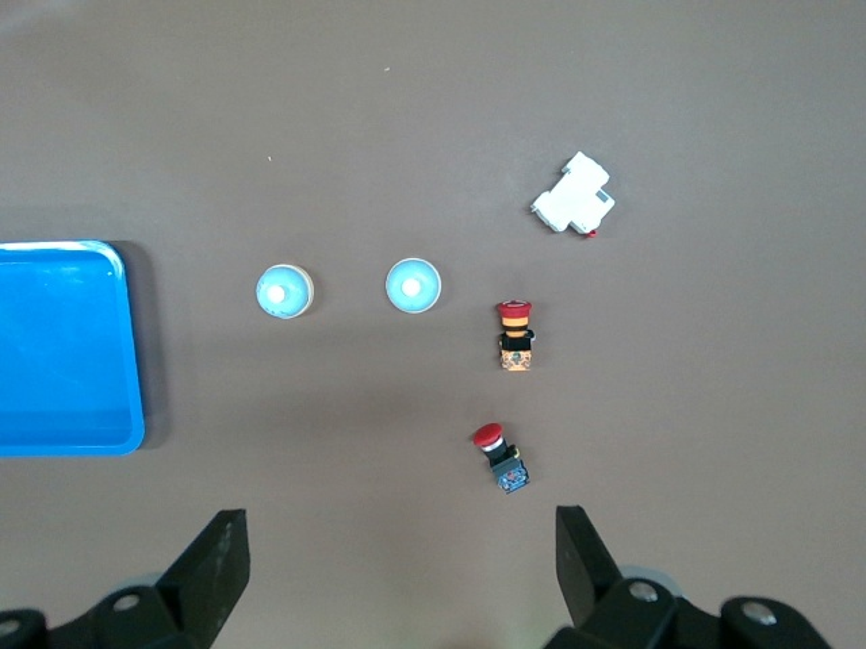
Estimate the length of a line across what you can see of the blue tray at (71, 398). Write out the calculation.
True size ≈ 26.3 cm
Edges: (69, 242), (72, 455)
Apparent size = √((72 - 69)² + (455 - 242)²) = 213 px
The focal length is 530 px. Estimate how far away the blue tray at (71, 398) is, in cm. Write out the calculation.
Depth = focal length × true size / apparent size = 530 × 26.3 / 213 = 65.4 cm
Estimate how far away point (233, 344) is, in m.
0.644
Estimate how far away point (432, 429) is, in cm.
64.7
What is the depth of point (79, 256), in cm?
63.0
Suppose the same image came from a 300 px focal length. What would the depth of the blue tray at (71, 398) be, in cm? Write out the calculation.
Depth = focal length × true size / apparent size = 300 × 26.3 / 213 = 37.0 cm
